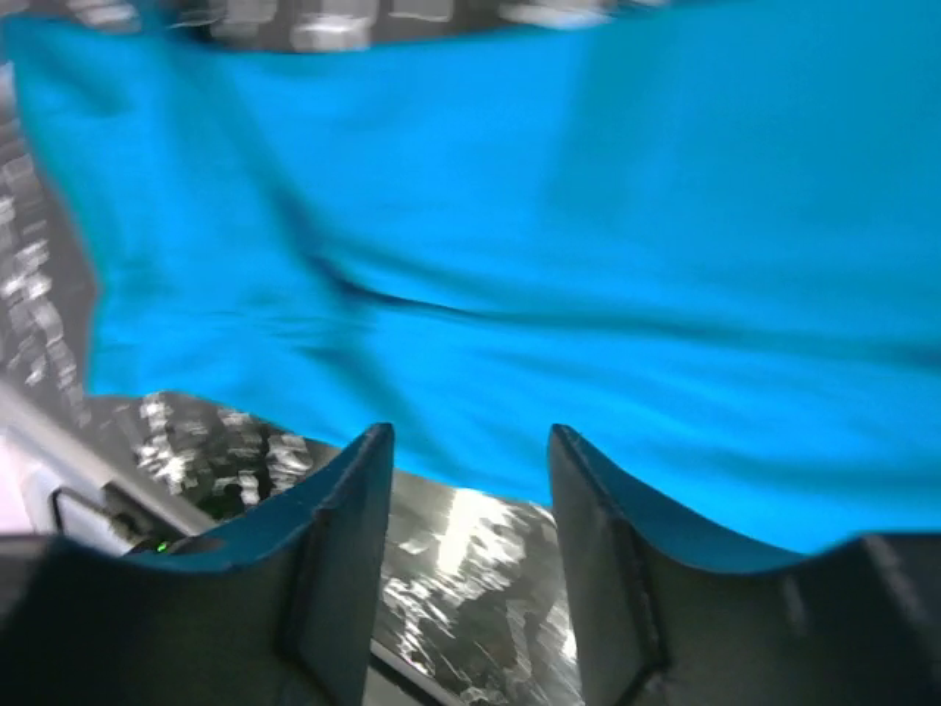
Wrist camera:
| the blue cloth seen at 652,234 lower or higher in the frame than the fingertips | Higher. |
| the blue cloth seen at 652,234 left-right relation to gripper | Right. |
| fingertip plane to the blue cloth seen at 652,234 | 9.0 cm. |
